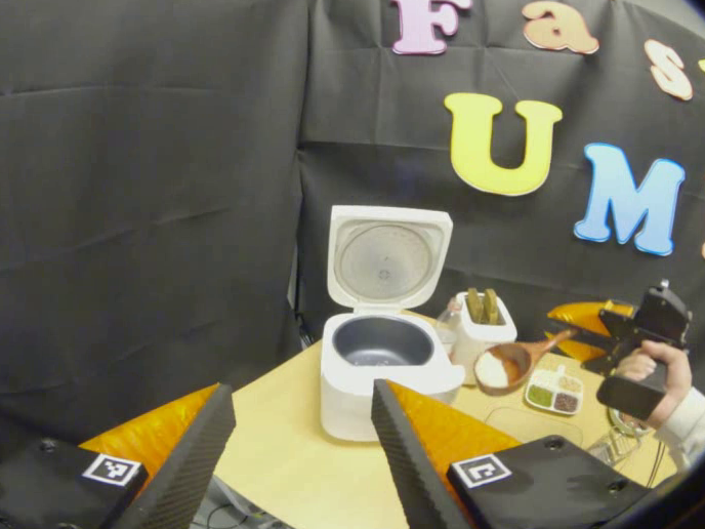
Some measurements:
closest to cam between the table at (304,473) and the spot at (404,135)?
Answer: The table at (304,473).
